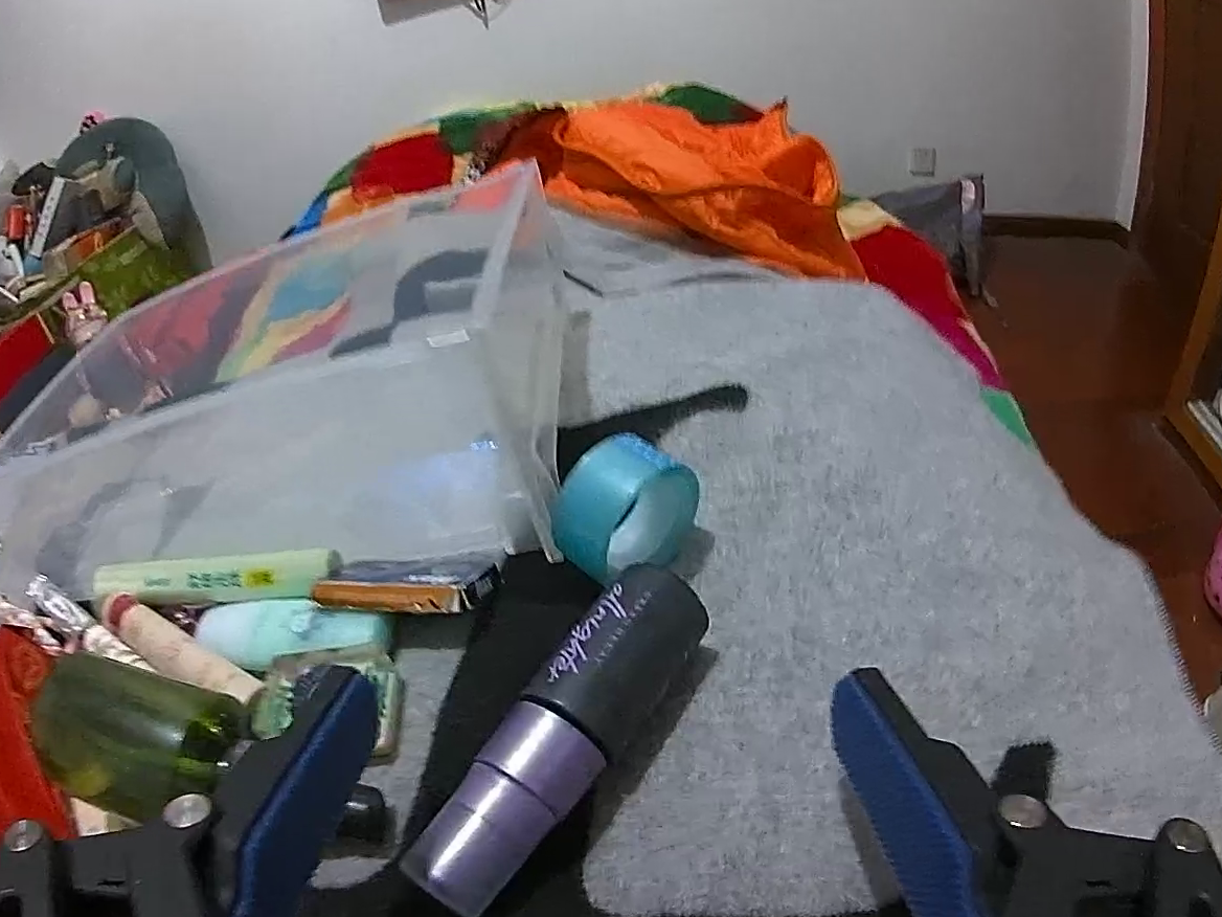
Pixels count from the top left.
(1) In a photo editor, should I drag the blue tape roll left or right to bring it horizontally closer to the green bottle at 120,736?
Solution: Left.
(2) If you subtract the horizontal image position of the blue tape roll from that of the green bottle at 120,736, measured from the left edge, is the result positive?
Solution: No.
